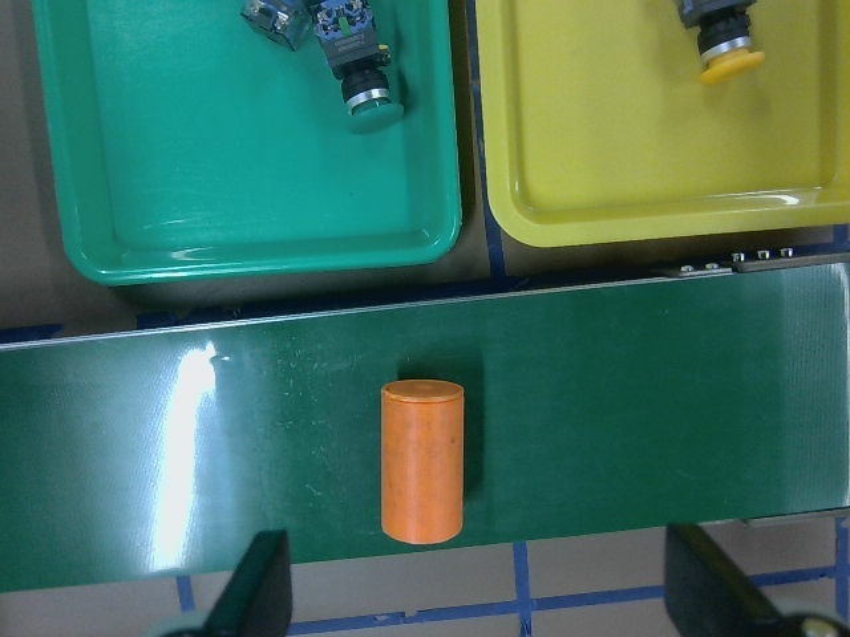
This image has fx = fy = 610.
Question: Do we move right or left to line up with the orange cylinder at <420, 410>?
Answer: left

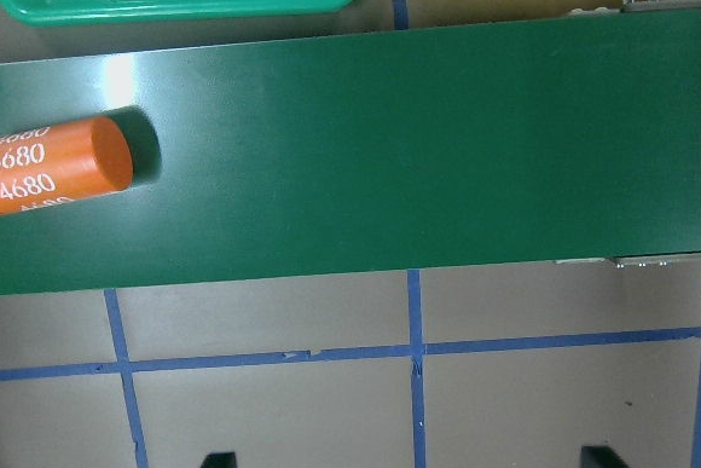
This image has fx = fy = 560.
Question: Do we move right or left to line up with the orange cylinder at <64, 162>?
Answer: left

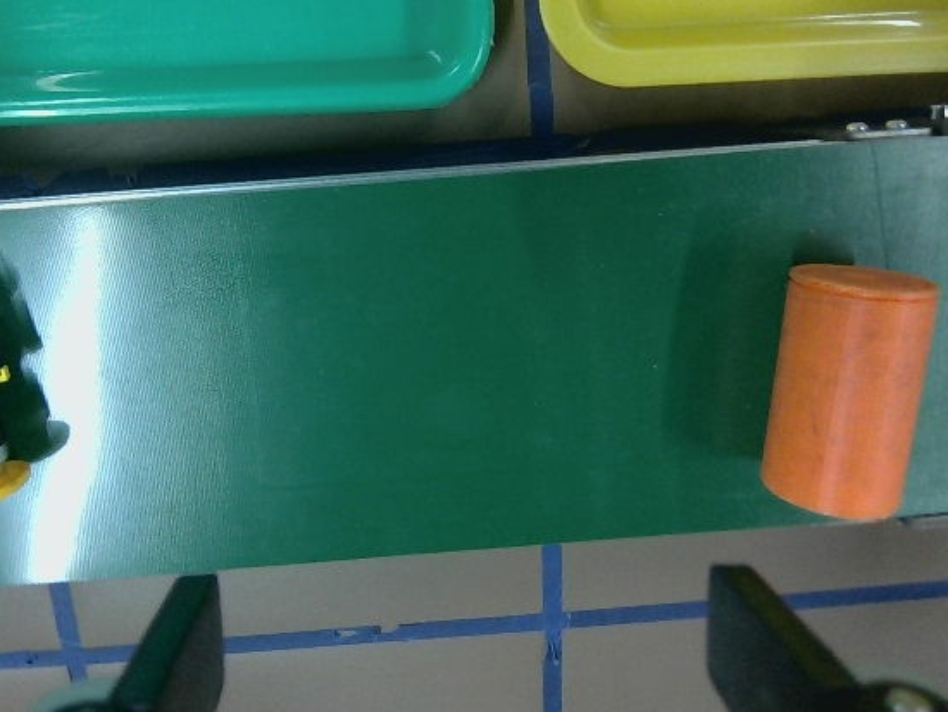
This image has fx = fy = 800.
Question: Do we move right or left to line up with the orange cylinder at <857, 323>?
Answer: right

